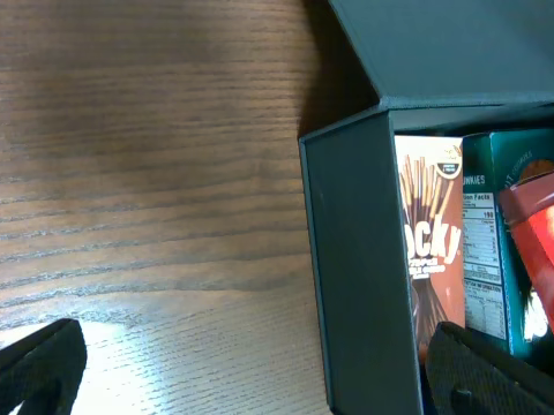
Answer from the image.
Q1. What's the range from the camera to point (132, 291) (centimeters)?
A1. Close to 20.0cm.

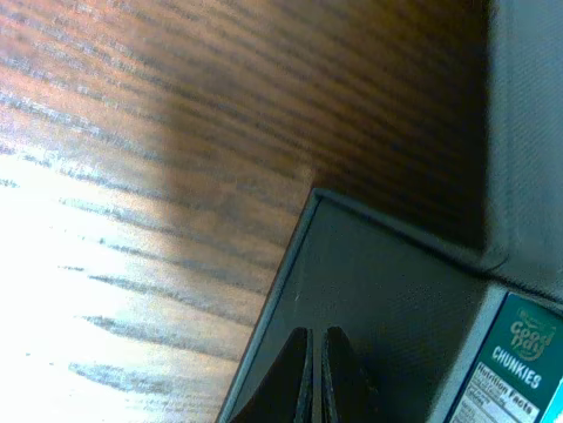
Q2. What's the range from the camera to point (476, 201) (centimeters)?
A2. Close to 16.4cm.

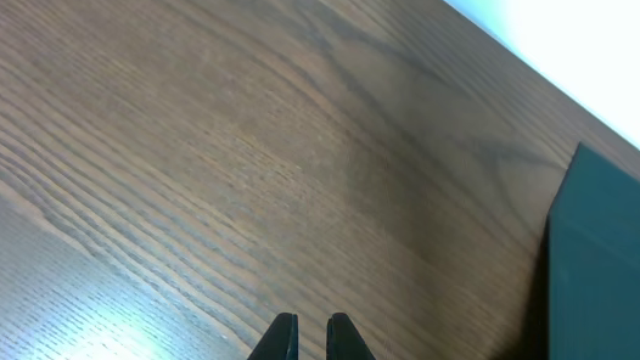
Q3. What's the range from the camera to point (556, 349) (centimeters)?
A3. Close to 34.2cm.

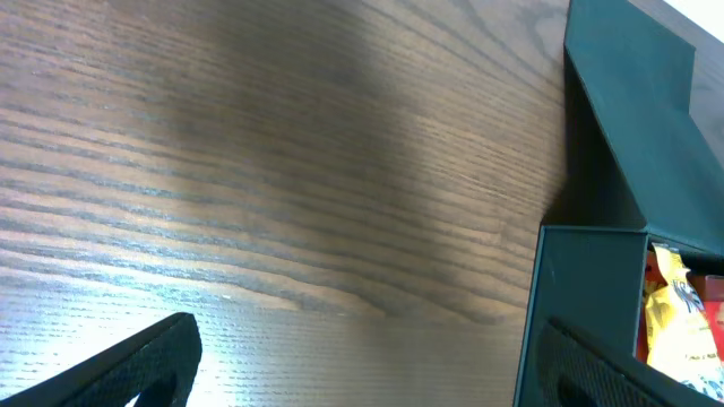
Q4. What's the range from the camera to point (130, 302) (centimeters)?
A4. Close to 18.7cm.

